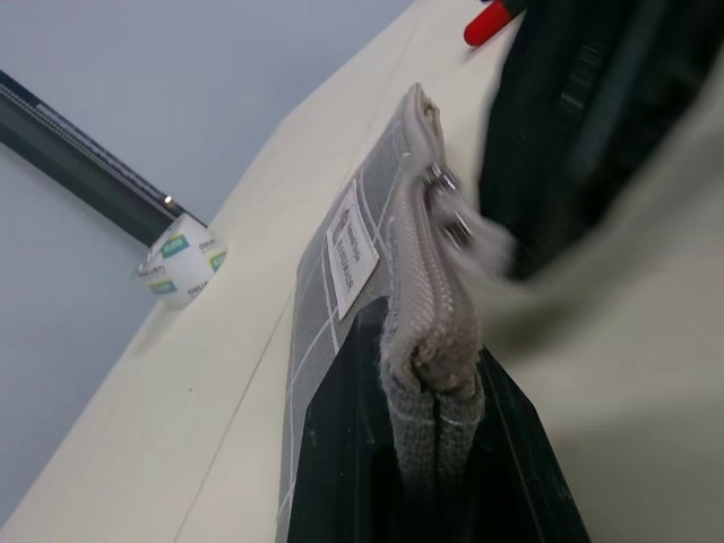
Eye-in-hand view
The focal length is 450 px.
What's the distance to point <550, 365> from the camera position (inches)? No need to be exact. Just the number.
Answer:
4
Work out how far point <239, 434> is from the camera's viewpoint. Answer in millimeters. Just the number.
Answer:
224
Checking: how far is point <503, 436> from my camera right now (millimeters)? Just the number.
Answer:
60
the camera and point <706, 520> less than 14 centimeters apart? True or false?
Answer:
true
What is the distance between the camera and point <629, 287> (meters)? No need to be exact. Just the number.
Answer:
0.11
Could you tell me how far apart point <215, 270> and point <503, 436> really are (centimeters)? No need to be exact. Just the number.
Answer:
46
